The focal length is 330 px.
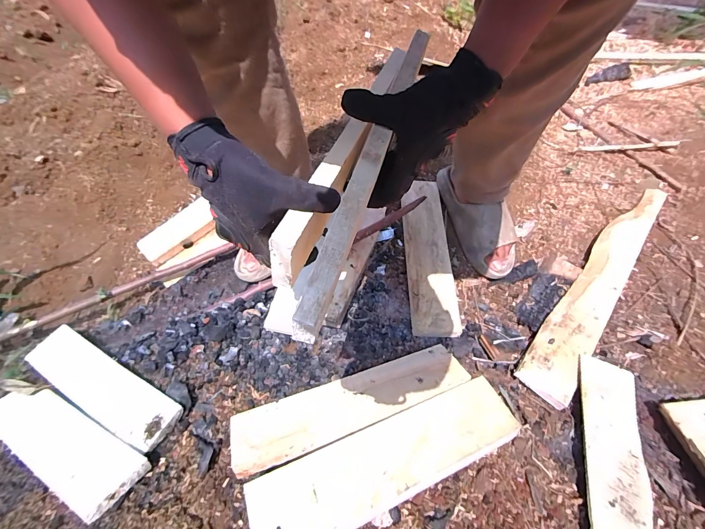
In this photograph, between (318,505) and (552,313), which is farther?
(552,313)

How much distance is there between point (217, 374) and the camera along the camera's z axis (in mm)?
639

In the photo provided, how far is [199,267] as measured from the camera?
2.603 feet

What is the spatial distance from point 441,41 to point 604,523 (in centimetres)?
162.6

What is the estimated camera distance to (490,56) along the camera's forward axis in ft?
1.01

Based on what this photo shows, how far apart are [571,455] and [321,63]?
4.757 feet

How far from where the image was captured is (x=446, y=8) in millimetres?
1613

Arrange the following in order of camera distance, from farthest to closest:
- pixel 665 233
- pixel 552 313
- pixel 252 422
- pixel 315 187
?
1. pixel 665 233
2. pixel 552 313
3. pixel 252 422
4. pixel 315 187

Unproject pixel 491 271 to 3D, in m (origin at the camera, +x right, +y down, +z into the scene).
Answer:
(0.301, 0.015, 0.710)

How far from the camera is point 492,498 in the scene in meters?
0.47

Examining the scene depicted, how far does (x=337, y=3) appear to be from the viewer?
5.145 feet

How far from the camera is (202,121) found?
29.9 cm

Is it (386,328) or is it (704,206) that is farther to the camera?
(704,206)

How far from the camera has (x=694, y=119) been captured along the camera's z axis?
1.00 meters

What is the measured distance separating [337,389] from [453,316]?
0.26m

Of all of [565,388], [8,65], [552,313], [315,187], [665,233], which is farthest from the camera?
[8,65]

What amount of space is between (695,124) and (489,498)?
1237 millimetres

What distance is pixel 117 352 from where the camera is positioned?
2.241 feet

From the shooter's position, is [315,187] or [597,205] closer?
[315,187]

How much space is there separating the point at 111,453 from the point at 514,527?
0.61 metres

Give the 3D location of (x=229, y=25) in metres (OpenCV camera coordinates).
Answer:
(-0.154, -0.301, 0.412)

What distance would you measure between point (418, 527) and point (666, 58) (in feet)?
5.91

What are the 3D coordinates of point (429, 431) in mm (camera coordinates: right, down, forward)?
(111, 240, 473)
